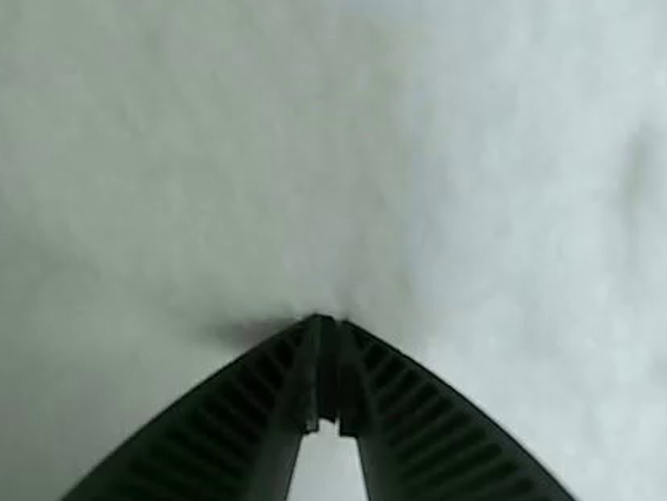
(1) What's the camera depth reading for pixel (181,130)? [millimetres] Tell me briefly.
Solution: That's 141 mm.
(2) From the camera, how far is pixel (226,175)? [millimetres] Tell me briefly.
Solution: Roughly 144 mm.
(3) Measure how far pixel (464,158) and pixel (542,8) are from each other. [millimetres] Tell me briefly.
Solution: It's about 31 mm.
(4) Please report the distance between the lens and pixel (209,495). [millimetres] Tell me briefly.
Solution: It's about 90 mm away.
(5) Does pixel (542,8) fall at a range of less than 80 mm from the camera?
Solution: no
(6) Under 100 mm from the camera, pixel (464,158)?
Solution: no
